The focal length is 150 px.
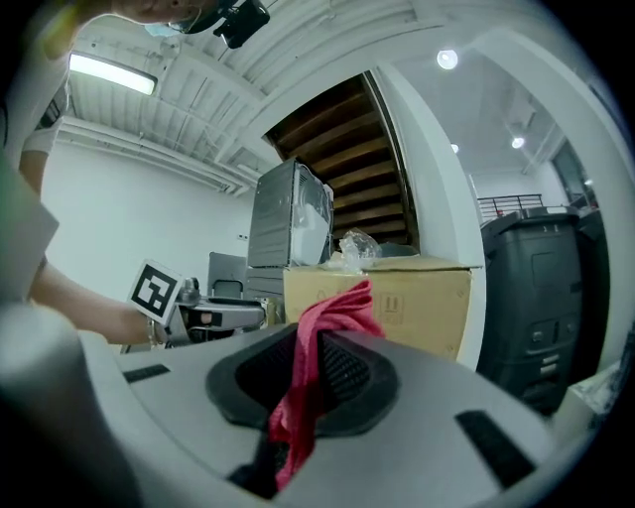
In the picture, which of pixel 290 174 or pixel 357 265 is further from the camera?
pixel 290 174

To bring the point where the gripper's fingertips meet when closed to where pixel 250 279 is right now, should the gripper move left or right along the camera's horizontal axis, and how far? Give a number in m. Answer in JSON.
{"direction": "left", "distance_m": 0.457}

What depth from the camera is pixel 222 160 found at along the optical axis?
173.3 centimetres

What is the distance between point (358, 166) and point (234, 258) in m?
2.258

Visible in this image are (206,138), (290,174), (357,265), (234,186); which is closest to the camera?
(357,265)

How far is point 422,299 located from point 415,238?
205.5 cm

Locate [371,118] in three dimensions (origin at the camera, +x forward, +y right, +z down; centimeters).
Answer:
(111.4, 60.3, -131.0)

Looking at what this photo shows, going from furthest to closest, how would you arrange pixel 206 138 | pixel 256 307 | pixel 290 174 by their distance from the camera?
pixel 206 138 > pixel 290 174 > pixel 256 307

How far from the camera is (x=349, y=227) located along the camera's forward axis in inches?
90.71

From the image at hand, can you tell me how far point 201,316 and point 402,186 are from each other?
1965 millimetres

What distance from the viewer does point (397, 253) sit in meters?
1.099

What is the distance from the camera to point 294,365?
9.4 centimetres

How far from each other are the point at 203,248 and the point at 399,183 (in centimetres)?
281.5

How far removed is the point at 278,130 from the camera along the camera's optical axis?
5.063ft

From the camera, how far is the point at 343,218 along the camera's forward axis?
218.8 centimetres

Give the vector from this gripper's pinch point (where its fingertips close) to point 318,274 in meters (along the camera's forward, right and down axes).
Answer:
(0.302, 0.032, 0.007)

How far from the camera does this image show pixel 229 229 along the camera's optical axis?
2.438 meters

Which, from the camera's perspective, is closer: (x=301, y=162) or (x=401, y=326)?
(x=401, y=326)

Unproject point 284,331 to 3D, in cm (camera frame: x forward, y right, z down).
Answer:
(9.3, -1.7, 5.4)

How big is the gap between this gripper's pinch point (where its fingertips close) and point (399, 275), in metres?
0.259

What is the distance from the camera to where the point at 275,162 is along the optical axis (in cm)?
186.3

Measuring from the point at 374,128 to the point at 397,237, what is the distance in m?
1.488

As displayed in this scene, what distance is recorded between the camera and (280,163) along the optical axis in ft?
6.198

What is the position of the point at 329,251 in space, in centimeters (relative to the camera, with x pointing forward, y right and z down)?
(118.5, 15.9, -0.8)

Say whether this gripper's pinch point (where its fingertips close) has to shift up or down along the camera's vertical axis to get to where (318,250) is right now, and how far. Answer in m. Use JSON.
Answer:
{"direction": "up", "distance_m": 0.067}

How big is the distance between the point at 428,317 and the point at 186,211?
2.747 metres

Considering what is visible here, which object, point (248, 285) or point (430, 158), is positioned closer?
point (430, 158)
